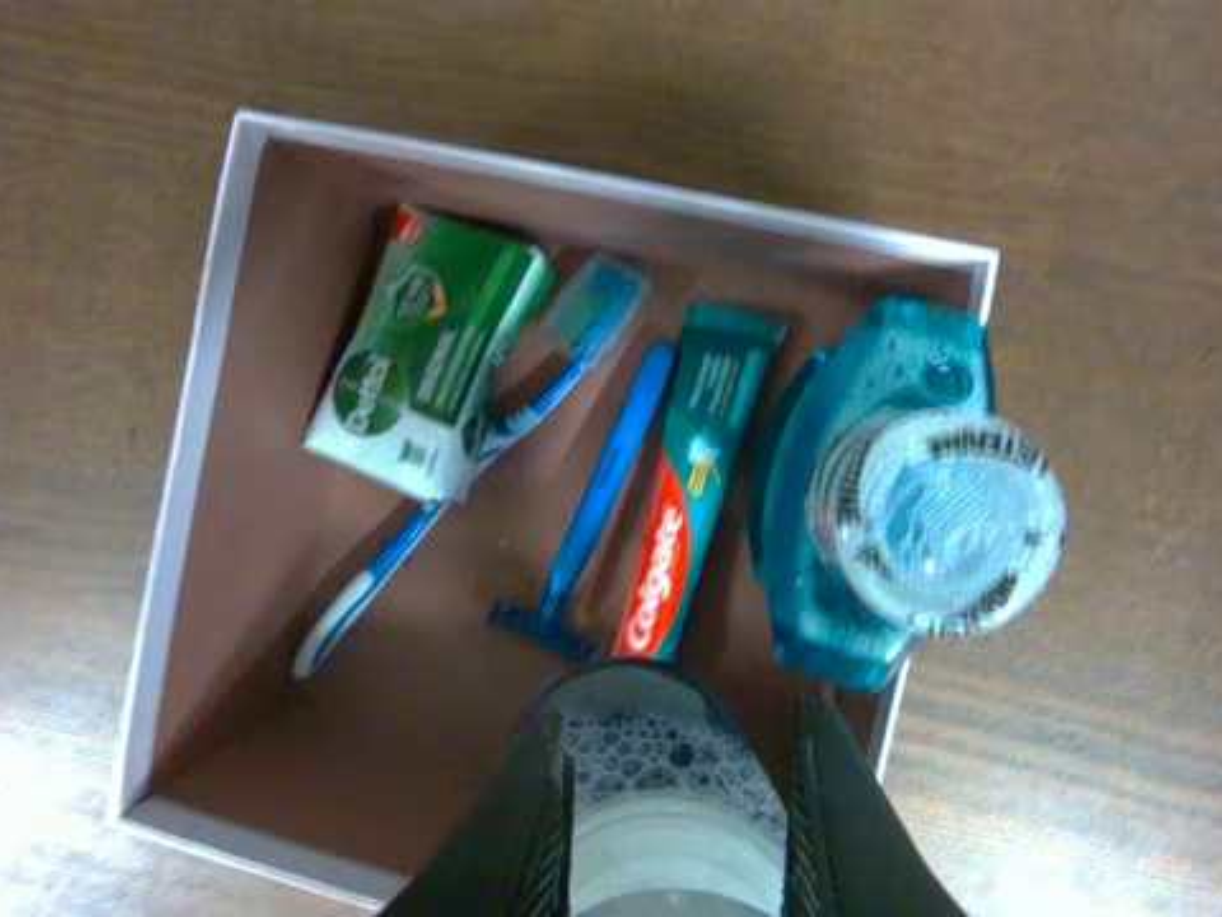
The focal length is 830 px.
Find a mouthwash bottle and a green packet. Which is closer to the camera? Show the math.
Mouthwash bottle: at (905, 500), depth ≈ 11.4 cm
Green packet: at (464, 278), depth ≈ 26.2 cm
Comparison: 11.4 < 26.2
Answer: mouthwash bottle
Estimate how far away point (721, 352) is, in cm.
27.8
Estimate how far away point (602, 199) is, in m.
0.215
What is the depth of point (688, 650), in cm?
29.4
